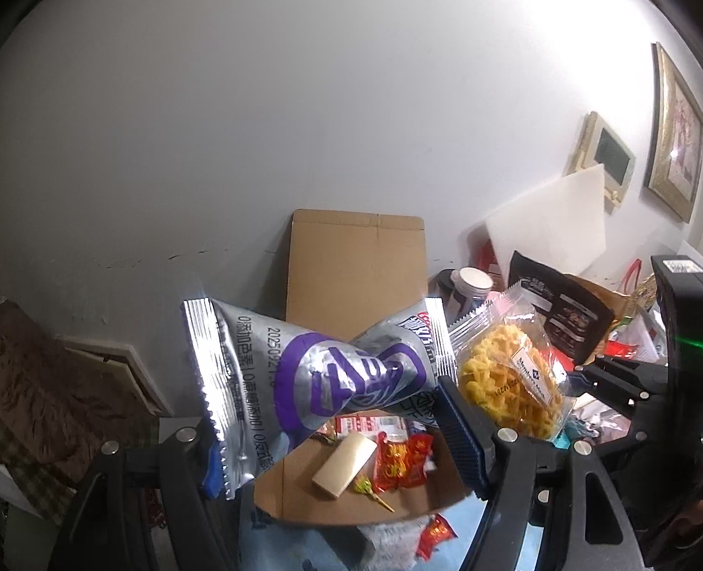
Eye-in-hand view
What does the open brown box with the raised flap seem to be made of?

It seems to be made of cardboard.

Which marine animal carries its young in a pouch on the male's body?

The seahorse does, with the male carrying the young in his pouch.

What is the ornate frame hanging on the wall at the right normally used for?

It is normally used to display a picture.

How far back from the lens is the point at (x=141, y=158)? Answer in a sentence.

The camera sees the point at (x=141, y=158) at a depth of 36.3 centimetres.

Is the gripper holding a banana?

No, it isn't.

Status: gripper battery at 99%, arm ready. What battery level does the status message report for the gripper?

The gripper battery is at 99%.

